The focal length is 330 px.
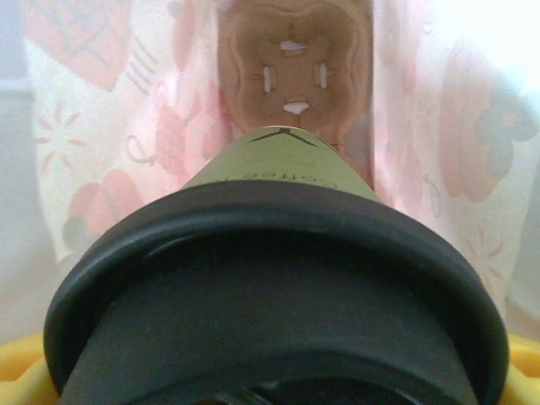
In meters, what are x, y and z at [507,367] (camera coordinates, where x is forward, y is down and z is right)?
(0.067, 0.033, 0.048)

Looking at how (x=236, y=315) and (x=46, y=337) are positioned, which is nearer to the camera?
(x=236, y=315)

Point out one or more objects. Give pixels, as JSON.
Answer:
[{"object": "pulp tray", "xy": [291, 71]}, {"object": "lidded coffee cup", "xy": [278, 164]}]

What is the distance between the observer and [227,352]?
0.149ft

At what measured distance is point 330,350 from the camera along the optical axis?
46mm

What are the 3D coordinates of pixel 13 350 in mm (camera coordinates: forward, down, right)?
(70, 31, -55)

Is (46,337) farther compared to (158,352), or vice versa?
(46,337)

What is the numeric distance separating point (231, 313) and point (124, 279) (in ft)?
0.093

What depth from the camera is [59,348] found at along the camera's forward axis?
0.070m

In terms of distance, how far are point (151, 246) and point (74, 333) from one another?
3.1 cm

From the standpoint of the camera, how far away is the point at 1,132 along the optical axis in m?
0.278

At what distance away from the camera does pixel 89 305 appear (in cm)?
6.7

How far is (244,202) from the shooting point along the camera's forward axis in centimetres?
5.5

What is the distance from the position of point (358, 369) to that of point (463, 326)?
33 mm

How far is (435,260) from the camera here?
5.7 centimetres

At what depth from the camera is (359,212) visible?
0.056 m
